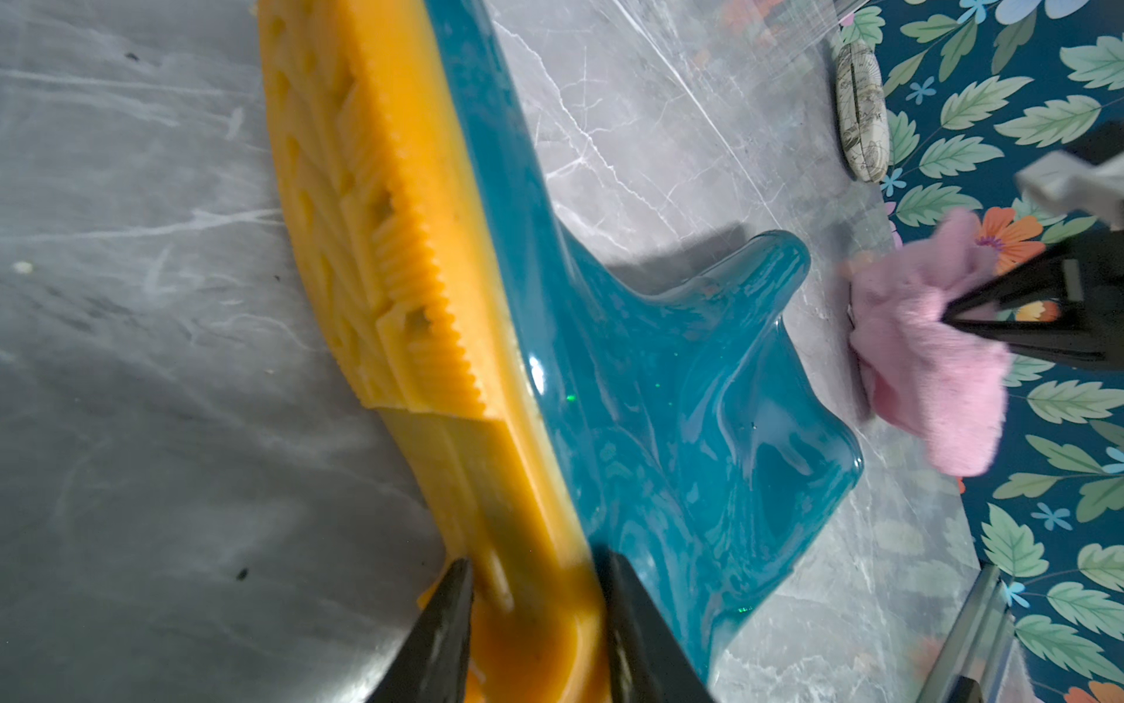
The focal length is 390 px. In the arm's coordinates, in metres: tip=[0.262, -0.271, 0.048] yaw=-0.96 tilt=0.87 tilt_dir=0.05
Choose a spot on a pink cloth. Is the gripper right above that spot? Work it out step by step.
Pink cloth: pixel (934, 372)
Where the gripper would land: (545, 574)
Offset right in the image ≈ 0.319 m
Offset up in the image ≈ 0.077 m
Image right, in the arm's axes = (cos(yaw), sin(yaw)) = (cos(-0.96), sin(-0.96)) = (0.574, -0.819)
Image up, in the arm's axes = (-sin(yaw), cos(yaw)) = (0.819, 0.574)
Move = offset right · image right + offset up · image up = 0.319 · (0.574, -0.819) + 0.077 · (0.819, 0.574) = (0.246, -0.217) m
New position = tip + move = (0.262, -0.271) + (0.246, -0.217) = (0.508, -0.488) m
Length of the move = √(0.246² + (-0.217)²) = 0.328 m
Lined up (within 0.02 m)? 0.328 ≥ 0.02, so no
